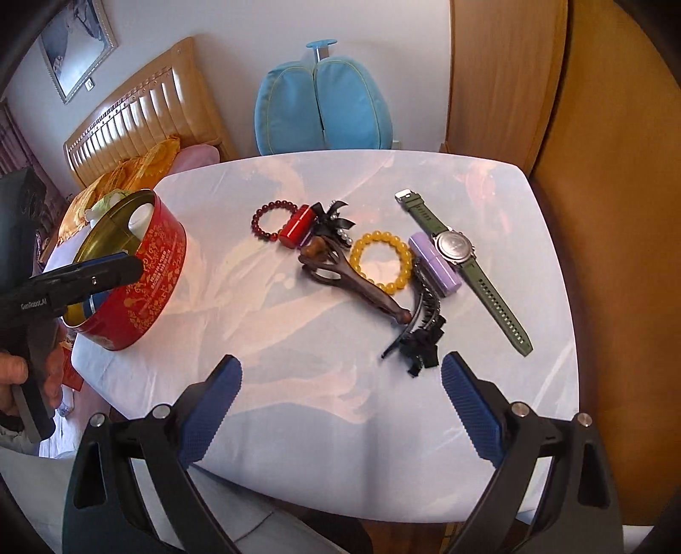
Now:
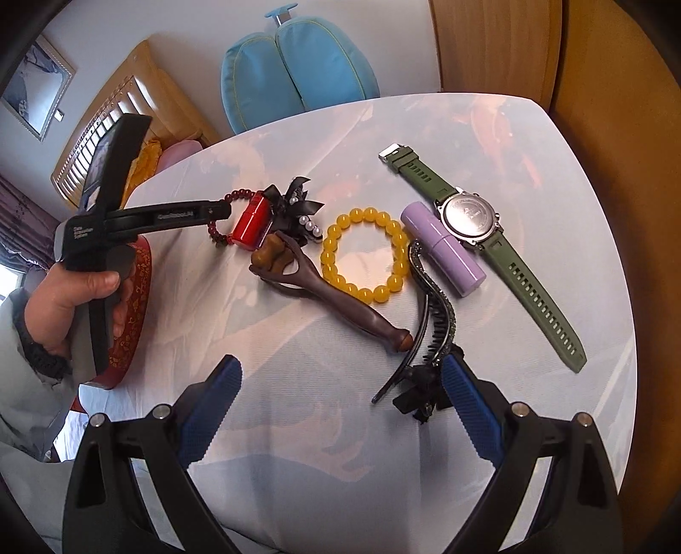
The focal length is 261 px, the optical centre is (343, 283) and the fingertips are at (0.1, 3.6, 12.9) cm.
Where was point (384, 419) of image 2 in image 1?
[388, 373]
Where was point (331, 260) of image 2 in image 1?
[357, 262]
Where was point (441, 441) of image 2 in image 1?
[428, 392]
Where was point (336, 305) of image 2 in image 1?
[363, 289]
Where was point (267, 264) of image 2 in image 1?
[313, 257]
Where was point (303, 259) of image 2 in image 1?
[342, 257]
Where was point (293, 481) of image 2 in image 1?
[309, 426]
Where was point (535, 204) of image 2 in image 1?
[504, 245]
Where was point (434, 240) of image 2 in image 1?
[429, 258]
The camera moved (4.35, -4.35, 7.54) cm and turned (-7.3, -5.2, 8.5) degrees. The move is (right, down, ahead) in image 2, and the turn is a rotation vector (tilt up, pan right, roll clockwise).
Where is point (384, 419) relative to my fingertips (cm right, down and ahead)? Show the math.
Same point in image 1: (388, 373)
Lens distortion: too large to triangulate
Estimated depth ≈ 15.2 cm
Right of the camera ≈ 2.7 cm
Down from the camera ≈ 8.9 cm
Offset = (right, down, depth) - fingertips = (2.7, 8.9, 15.2) - (0.1, 3.6, 12.9) = (2.6, 5.3, 2.3) cm
Between the fingers? no
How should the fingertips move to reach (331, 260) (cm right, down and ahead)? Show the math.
Same point in image 1: (357, 262)
Lens distortion: small
Corrected for the turn = (357, 262) rotated by (7.3, 5.2, -8.5) degrees = (376, 224)
Parallax in x = 376 - 331 = 45 px
Pixels from centre = 376 - 343 = 33 px
Depth = (focal length · move right - pixels from centre · move ahead) / parallax = (261 · 4.35 - 33 · 7.54) / 45 = (1135.35 - 248.82) / 45 = 886.53 / 45 = 19.7 cm
Right of the camera = (x - centre x) · depth / focal length = (331 - 343) · 19.7 / 261 = -0.9 cm
Down from the camera = (y - centre y) · depth / focal length = (260 - 283) · 19.7 / 261 = -1.7 cm
Offset = (right, down, depth) - fingertips = (-0.9, -1.7, 19.7) - (0.1, 3.6, 12.9) = (-1.0, -5.3, 6.8) cm
Between the fingers? no
